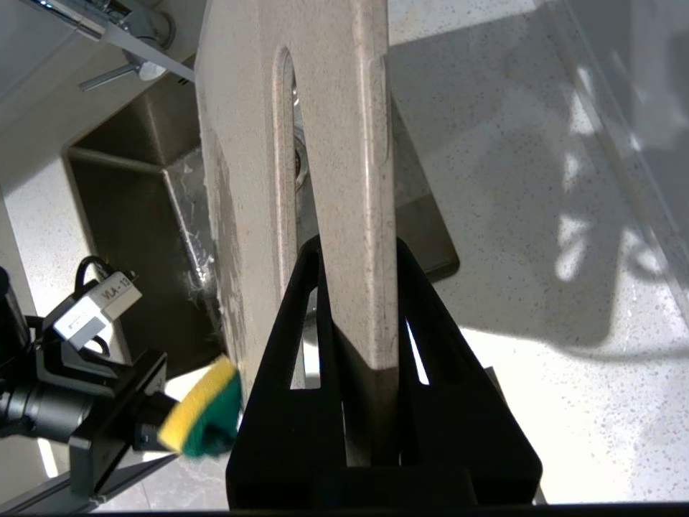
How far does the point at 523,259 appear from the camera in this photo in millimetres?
475

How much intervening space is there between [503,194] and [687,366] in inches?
8.82

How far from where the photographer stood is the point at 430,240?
1.668 feet

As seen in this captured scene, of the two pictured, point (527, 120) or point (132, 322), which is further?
point (132, 322)

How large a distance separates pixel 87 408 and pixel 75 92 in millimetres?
585

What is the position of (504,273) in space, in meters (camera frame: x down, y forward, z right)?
(0.015, 0.482, 0.161)

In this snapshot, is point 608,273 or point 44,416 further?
point 608,273

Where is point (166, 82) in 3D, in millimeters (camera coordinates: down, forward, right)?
(-256, 643, -260)

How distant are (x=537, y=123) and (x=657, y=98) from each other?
3.82 inches

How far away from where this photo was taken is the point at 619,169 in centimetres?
44.1

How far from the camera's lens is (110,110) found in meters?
0.67

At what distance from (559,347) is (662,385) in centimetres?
9.0

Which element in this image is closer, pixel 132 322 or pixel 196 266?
pixel 132 322

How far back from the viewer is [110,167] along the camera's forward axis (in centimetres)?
79.7

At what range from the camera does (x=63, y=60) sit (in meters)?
0.68

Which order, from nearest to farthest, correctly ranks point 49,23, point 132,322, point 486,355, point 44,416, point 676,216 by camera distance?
point 44,416
point 676,216
point 486,355
point 49,23
point 132,322

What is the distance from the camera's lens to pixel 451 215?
0.50 metres

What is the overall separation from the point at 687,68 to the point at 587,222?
15.2 centimetres

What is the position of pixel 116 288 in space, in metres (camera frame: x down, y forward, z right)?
(0.024, 0.355, -0.185)

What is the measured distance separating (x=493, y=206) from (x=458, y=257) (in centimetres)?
6.3

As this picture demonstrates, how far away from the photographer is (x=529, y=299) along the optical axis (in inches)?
18.69

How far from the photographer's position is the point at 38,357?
12.87 inches

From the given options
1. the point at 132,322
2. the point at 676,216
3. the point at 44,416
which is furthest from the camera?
the point at 132,322
